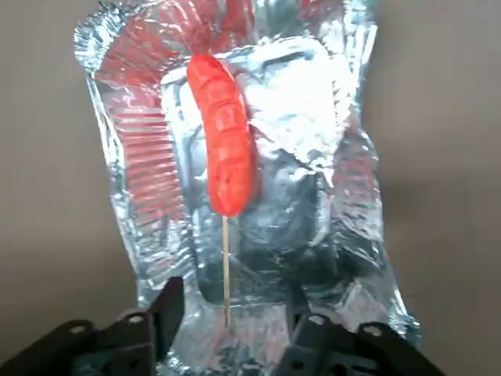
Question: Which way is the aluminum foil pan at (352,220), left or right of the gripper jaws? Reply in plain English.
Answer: The side of the gripper that the aluminum foil pan is on is the right.

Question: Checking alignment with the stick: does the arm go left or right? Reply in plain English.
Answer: Compared with the jaws, the stick is off to the left.

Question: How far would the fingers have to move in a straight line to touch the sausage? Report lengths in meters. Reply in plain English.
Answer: The sausage lies roughly 0.086 meters from the fingertips.

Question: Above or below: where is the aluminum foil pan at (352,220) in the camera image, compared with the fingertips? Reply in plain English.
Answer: The aluminum foil pan at (352,220) appears above the fingertips in the camera image.

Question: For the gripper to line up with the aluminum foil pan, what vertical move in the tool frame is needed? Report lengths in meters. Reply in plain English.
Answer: In the eye-in-hand camera, the up/down gap between the gripper's aim and the aluminum foil pan is 0.032 meters up.

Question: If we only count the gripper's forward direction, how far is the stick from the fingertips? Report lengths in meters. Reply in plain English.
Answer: The forward distance from the fingertips along the gripper's pointing direction to the stick is 0.062 meters.

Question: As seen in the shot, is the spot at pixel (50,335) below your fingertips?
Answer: Yes.

